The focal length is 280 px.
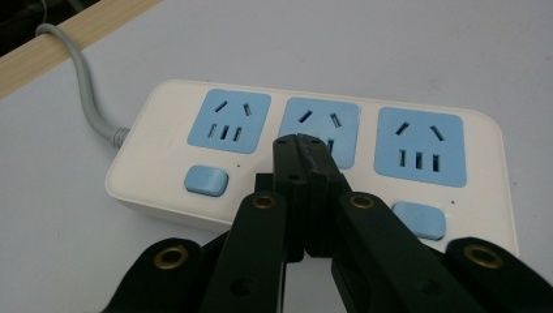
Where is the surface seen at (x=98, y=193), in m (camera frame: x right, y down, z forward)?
(-0.100, 0.021, 0.158)

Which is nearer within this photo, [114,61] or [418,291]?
[418,291]

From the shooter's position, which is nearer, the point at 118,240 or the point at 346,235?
the point at 346,235

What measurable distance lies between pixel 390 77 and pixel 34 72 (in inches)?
11.44

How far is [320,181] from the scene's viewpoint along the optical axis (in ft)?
0.263

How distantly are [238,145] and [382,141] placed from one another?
6.3cm

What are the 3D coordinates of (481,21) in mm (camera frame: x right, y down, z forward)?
(136, -90, 186)

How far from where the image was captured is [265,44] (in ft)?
0.653

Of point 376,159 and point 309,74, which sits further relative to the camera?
point 309,74

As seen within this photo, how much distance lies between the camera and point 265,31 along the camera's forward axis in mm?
206

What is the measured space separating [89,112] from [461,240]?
196 millimetres

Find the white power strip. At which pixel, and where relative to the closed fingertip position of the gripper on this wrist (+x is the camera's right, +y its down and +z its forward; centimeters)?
(367, 159), offset (2.8, -0.6, 0.3)

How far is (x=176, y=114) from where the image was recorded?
141 mm

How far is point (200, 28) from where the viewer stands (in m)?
0.217

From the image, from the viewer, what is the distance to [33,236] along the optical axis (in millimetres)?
150

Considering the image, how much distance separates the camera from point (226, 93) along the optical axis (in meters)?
0.143

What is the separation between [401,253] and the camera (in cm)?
5.8

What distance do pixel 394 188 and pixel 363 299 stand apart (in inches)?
2.17
